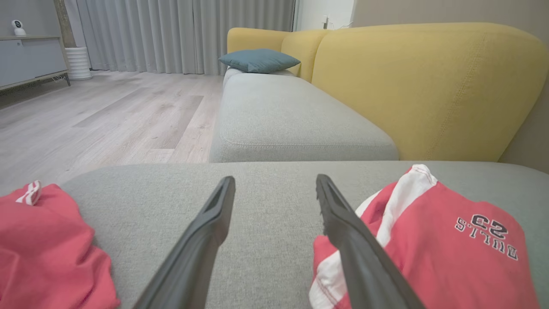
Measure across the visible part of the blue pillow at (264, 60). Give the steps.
Actual size ≈ 63.8 cm
Endpoints: (220, 60), (300, 60)
Apparent size = 300 − 220 = 80 px
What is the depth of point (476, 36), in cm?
48.1
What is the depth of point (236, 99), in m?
0.827
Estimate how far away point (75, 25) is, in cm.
259.2
